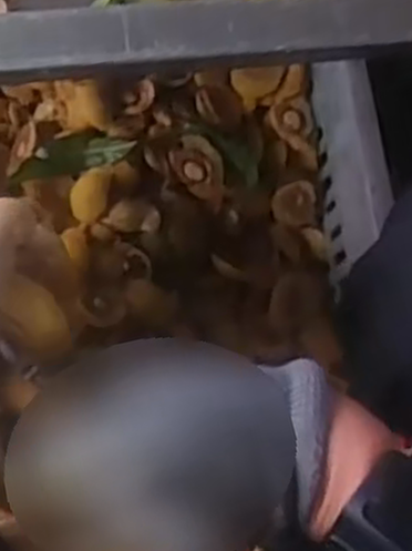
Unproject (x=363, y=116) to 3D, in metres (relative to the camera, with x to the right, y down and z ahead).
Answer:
(0.096, -0.097, 0.545)

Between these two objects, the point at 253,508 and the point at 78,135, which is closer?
the point at 253,508

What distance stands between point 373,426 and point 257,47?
16.2 centimetres

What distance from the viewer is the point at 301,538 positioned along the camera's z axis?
1.086ft

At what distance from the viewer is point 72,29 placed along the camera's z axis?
1.208 ft

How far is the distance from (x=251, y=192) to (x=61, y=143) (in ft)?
0.436

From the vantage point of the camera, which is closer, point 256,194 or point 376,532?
point 376,532

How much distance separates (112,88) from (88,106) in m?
0.021

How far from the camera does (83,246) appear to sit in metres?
0.563

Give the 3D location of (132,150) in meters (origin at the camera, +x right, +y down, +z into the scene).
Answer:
(-0.048, -0.082, 0.574)

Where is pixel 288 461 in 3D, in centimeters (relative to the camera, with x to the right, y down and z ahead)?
(3.0, 6.8, 33.0)

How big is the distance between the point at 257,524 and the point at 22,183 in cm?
31.9

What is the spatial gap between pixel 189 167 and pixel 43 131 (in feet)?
0.335

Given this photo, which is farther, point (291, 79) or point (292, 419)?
point (291, 79)

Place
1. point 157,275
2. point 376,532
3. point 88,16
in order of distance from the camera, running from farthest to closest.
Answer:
point 157,275
point 88,16
point 376,532

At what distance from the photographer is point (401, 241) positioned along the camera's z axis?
392mm

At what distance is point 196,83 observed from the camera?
598 mm

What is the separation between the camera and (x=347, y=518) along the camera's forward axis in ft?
1.068

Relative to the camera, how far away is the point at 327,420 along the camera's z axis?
1.095 ft

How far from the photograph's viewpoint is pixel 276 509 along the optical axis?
13.09 inches

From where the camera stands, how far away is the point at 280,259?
0.612m

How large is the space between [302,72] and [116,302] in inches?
7.91

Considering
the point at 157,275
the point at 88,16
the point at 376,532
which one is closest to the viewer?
the point at 376,532
